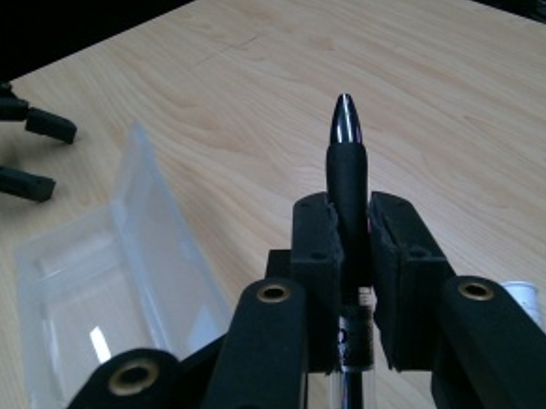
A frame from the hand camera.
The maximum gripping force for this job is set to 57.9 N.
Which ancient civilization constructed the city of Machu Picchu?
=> Machu Picchu was constructed by the Inca civilization.
Looking from the camera, how much further away is the spot at pixel (211, 57) than the spot at pixel (528, 136)? Measure in cm. Tell me briefly.
=> Something like 16.0 centimetres.
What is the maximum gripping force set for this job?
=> The maximum gripping force is set to 57.9 N.
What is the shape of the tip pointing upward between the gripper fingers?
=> The tip is tapered, resembling a cone.
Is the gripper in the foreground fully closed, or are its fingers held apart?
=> The gripper is partly open, with its fingers held apart by the item between them.
Is the black pen at pixel (348, 164) more distant from the camera than 4.6 centimetres? Yes or no?
=> Yes
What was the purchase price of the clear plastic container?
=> The price of the container cannot be determined from the photo.
how far is it the spot at pixel (45, 263) to the spot at pixel (387, 241)
Measure in cm. Tell me briefly.
=> About 30.5 centimetres.
Determine the additional camera distance of the spot at pixel (62, 106) over the spot at pixel (387, 241). Measure in cm. Tell me briefly.
=> Around 37.3 centimetres deeper.
